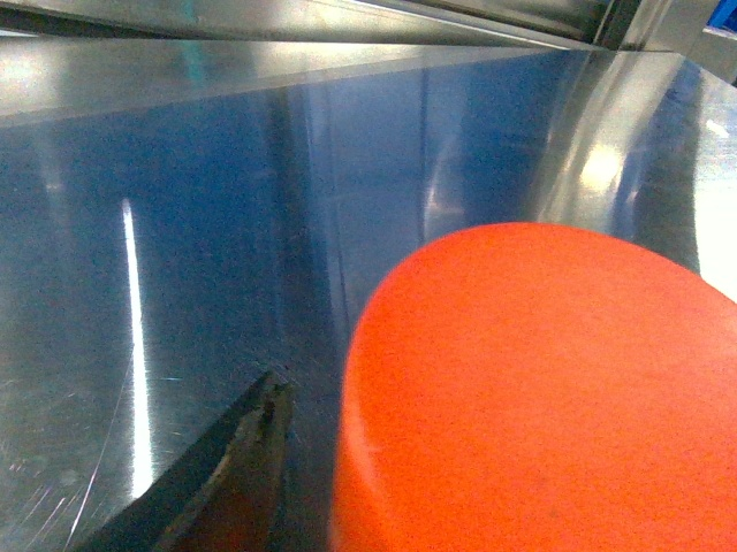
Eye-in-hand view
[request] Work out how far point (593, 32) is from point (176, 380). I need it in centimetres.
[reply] 45cm
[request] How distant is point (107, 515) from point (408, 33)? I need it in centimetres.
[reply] 36cm
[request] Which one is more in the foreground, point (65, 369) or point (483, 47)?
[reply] point (65, 369)
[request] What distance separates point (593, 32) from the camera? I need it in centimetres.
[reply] 40cm
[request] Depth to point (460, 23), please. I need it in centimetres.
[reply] 37cm
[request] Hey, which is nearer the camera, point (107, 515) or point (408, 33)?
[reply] point (107, 515)
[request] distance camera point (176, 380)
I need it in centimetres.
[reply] 13cm
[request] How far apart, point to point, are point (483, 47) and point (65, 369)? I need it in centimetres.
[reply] 37cm
